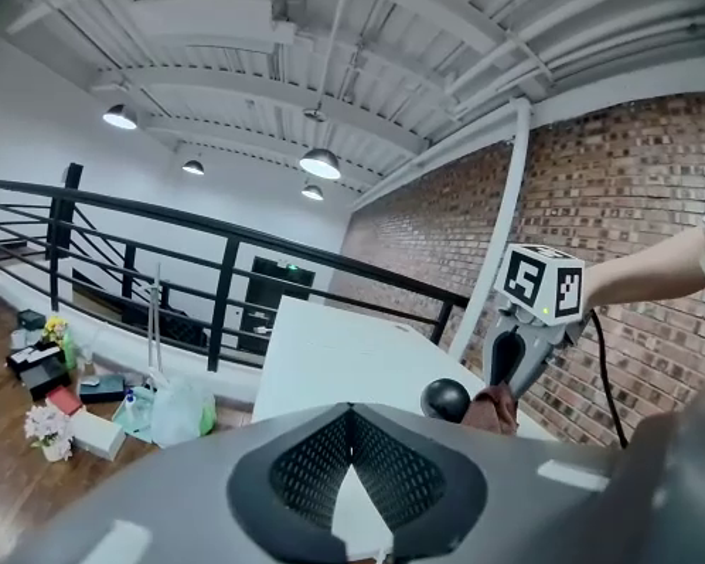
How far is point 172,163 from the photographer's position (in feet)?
13.681

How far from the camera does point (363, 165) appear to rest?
4380 millimetres

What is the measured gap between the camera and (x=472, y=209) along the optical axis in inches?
65.98

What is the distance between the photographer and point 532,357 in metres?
0.185

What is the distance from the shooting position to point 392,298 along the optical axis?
262.3 centimetres

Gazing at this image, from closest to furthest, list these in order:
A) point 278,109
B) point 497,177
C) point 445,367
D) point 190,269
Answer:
point 445,367, point 497,177, point 278,109, point 190,269

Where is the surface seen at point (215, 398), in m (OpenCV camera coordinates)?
(-0.742, 0.623, 0.939)

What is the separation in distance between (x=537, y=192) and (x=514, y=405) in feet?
5.047

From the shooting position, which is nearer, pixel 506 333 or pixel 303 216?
pixel 506 333

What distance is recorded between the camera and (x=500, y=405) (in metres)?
0.194

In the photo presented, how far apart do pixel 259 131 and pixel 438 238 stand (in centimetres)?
424.2

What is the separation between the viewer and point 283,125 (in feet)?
11.253

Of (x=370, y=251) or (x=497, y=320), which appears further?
(x=370, y=251)

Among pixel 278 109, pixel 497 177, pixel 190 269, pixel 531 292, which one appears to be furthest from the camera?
pixel 190 269

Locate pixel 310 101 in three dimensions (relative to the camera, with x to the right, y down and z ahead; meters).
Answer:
(-0.527, -2.344, 2.308)

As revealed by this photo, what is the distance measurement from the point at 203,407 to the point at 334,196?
211.43 inches

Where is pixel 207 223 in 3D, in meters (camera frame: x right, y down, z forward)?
(-0.737, -0.310, 0.958)

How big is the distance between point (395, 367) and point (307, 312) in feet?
1.181

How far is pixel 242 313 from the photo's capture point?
5.774m

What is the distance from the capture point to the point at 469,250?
1606mm

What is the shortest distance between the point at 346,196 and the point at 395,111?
122.32 inches

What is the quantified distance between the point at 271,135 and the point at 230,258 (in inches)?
168.98

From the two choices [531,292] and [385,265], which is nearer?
[531,292]
